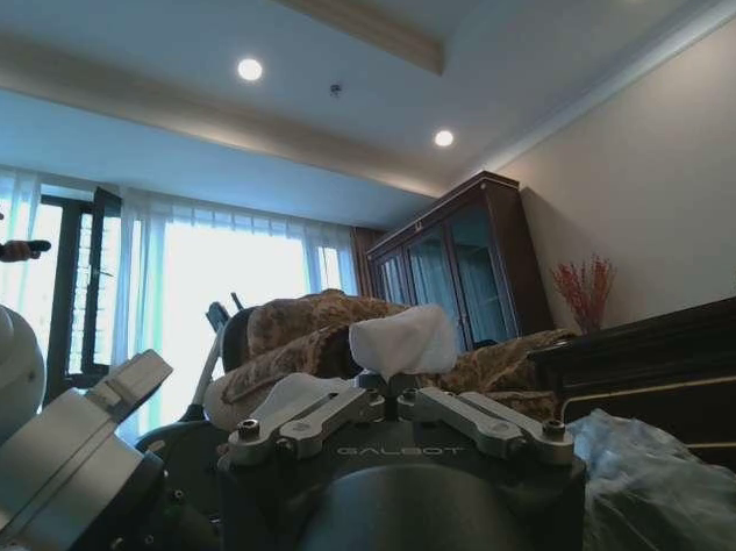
| measured depth of the spot at [570, 269] | 10 feet |
| closest between the spot at [195, 142] and the spot at [88, 414] | the spot at [88, 414] |
| the spot at [583, 178] camera range | 11 feet |
| the spot at [250, 194] observed depth | 13 feet |
| farther object (the spot at [557, 243] | the spot at [27, 459]) | the spot at [557, 243] |
| straight-line distance the spot at [250, 194] to the spot at [195, 142] | 3 feet |
